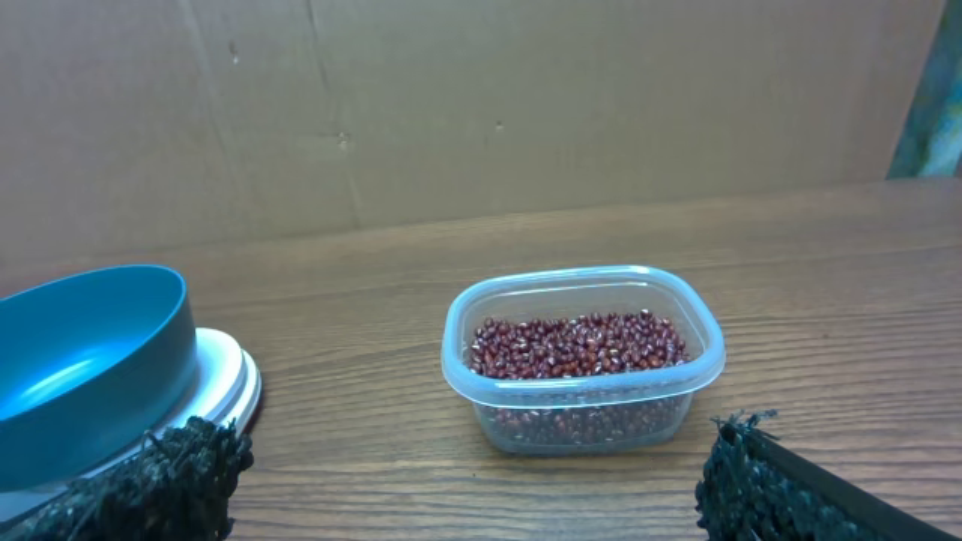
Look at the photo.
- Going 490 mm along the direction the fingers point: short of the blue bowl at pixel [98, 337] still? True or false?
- False
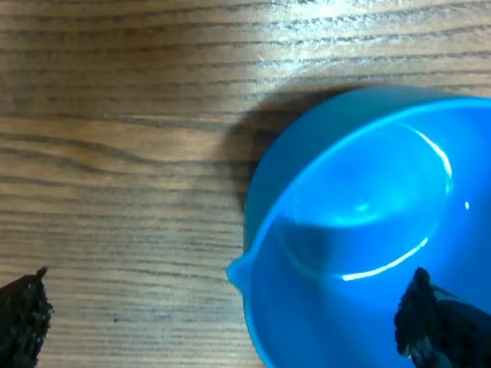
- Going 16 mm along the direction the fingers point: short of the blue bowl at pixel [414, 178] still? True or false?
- True
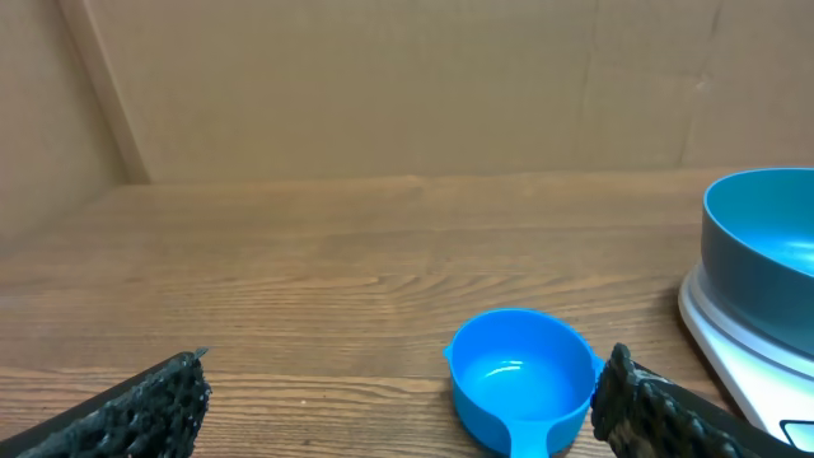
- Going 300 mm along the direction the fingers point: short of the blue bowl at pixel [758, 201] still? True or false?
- False
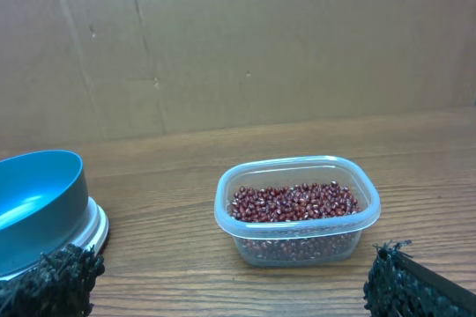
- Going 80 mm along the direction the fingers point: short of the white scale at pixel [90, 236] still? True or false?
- True
